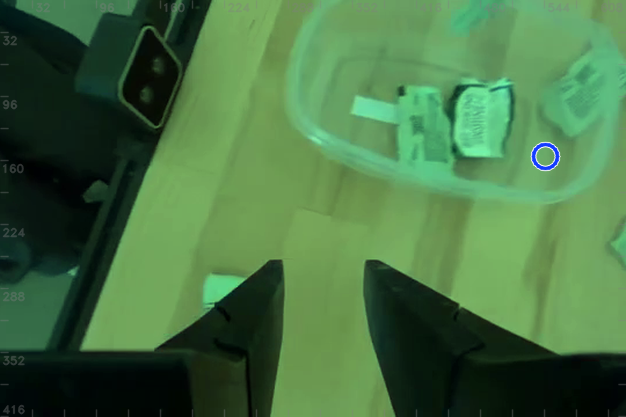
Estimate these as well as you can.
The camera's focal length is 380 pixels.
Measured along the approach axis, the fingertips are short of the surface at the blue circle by 105 mm.
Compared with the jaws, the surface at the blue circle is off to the right.
